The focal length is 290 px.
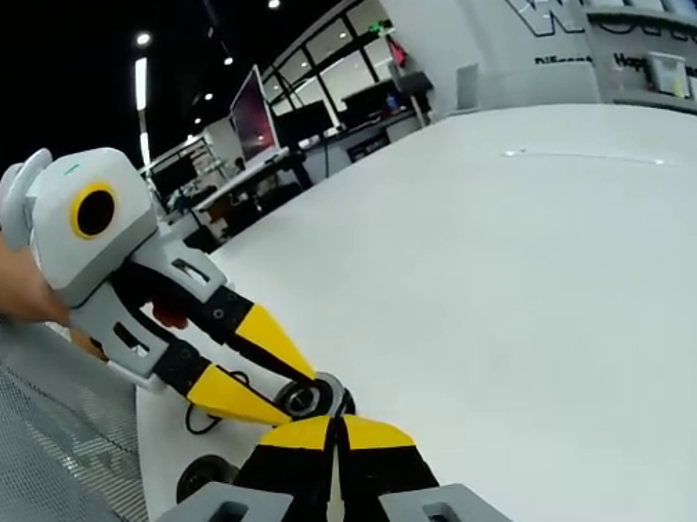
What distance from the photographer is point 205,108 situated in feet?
12.514

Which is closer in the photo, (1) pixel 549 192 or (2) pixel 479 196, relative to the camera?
(1) pixel 549 192

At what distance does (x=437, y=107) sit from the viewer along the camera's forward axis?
2.136 meters

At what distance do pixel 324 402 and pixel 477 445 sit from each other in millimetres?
73

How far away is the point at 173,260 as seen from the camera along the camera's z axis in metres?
0.148

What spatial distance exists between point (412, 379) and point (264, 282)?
221 mm

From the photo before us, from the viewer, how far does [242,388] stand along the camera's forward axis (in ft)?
0.384

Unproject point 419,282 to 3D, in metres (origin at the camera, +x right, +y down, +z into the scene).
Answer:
(0.053, 0.016, 0.212)

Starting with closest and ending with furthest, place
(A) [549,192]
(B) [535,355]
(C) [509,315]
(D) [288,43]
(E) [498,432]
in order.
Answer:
(E) [498,432]
(B) [535,355]
(C) [509,315]
(A) [549,192]
(D) [288,43]

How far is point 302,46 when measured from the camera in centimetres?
333.7

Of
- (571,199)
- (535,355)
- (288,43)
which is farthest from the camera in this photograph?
(288,43)

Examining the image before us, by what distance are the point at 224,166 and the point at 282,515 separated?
456.0 centimetres

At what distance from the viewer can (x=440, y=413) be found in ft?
0.388

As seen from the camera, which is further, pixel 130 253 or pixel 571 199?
pixel 571 199

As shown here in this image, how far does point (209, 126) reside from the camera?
13.660 ft

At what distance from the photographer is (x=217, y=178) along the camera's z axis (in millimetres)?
3911

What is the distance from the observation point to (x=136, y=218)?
0.407 ft

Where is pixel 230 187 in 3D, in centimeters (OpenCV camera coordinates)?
(-27.1, -17.2, 62.1)

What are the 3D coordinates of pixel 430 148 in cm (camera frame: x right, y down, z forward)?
(18.1, -24.6, 58.9)

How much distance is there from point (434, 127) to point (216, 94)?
4154mm

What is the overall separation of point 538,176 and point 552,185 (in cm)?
3.8

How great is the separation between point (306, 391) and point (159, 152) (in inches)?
213.43

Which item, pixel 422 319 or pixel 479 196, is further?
pixel 479 196
